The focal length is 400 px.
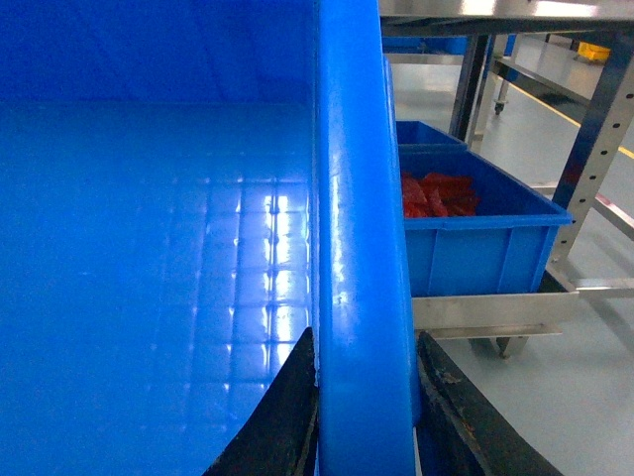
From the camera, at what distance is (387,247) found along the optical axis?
0.267ft

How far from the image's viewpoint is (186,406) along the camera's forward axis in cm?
20.8

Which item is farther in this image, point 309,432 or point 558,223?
point 558,223

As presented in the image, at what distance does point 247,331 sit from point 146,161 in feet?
0.433

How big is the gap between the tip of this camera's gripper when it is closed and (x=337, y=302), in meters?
0.027

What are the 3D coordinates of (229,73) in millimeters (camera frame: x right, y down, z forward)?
(-62, -114, 262)

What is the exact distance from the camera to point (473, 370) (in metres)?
1.034

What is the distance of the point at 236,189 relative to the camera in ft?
0.845

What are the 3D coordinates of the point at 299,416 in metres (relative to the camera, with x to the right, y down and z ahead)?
(-0.004, 0.029, 0.067)

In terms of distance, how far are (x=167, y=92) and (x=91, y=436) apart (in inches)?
8.48

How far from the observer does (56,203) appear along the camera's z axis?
0.250 m

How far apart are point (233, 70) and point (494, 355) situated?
1.053 metres

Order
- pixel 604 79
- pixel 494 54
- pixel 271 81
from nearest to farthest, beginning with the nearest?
pixel 271 81, pixel 604 79, pixel 494 54

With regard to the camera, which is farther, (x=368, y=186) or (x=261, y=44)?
(x=261, y=44)

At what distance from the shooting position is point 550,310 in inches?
29.67

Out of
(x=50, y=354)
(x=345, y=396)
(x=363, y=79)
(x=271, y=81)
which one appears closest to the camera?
(x=345, y=396)

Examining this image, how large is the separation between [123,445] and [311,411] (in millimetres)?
176

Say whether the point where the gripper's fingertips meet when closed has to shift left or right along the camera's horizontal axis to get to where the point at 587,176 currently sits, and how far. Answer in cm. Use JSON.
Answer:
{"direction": "right", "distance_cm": 48.4}

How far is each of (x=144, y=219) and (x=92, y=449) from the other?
0.424 feet

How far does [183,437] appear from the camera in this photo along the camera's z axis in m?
0.204

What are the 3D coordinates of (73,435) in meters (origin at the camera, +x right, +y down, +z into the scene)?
(-0.127, 0.097, 0.201)

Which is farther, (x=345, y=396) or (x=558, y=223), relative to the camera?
(x=558, y=223)

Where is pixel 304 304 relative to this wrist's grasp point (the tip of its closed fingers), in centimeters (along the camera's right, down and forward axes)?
(-2.0, 1.2, 13.1)

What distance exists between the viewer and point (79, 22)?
255mm

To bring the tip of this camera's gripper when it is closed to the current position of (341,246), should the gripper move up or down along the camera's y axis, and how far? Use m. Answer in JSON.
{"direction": "up", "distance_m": 0.023}

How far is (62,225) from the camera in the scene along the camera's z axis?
0.807ft

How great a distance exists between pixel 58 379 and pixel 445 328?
689mm
